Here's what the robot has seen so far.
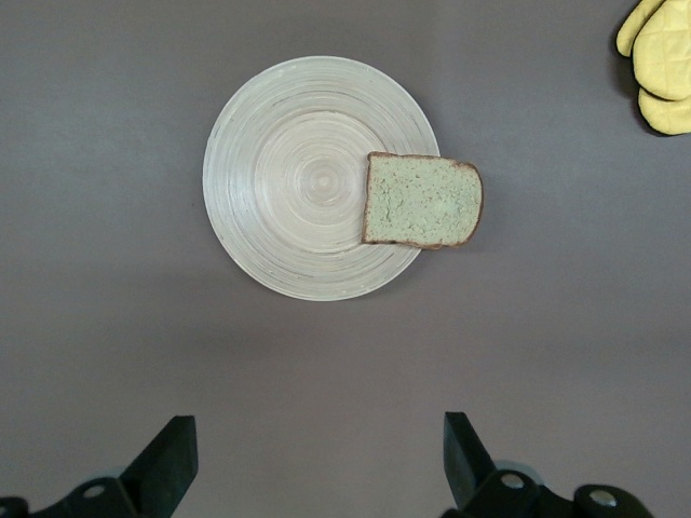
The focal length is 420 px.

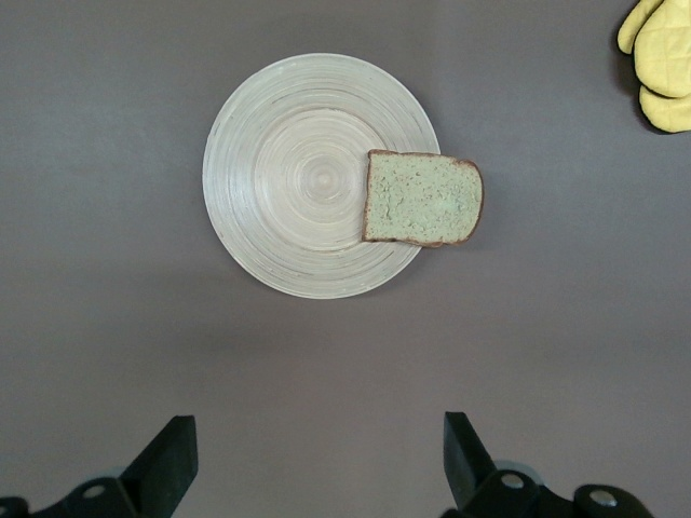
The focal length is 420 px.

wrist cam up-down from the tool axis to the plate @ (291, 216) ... up 9.0 centimeters
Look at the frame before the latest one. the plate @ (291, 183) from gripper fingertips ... 42.6 centimeters
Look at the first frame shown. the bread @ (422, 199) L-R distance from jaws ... right 9.9 centimeters
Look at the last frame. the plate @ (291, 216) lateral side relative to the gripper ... left
